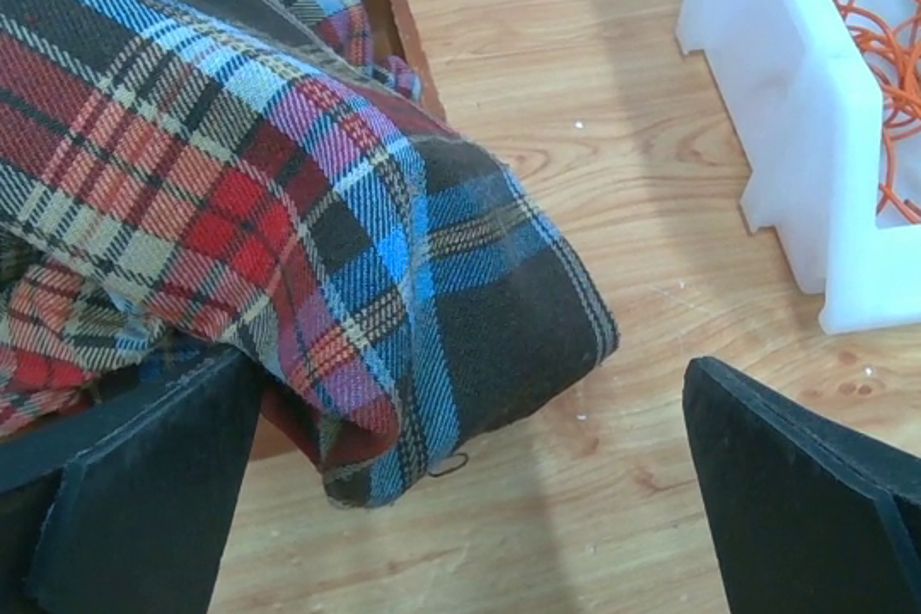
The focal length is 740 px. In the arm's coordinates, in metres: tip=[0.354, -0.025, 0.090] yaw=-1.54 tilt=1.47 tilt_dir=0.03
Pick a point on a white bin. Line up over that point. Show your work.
White bin: pixel (897, 272)
Where the gripper would land: (473, 366)
Offset right in the picture ~ 0.115 m
Offset up in the picture ~ 0.049 m
Picture right, in the arm's axes = (cos(yaw), sin(yaw)) = (cos(-1.54), sin(-1.54)) = (0.031, -1.000)
Picture up, in the arm's axes = (-sin(yaw), cos(yaw)) = (1.000, 0.031)
Move = offset right * picture right + offset up * picture up = 0.115 * (0.031, -1.000) + 0.049 * (1.000, 0.031) = (0.053, -0.113) m
Target = tip + move = (0.354, -0.025) + (0.053, -0.113) = (0.407, -0.138) m
Distance to move = sqrt(0.053**2 + (-0.113)**2) = 0.125 m
Lined up before the move (within 0.02 m)? 0.125 >= 0.02, so no
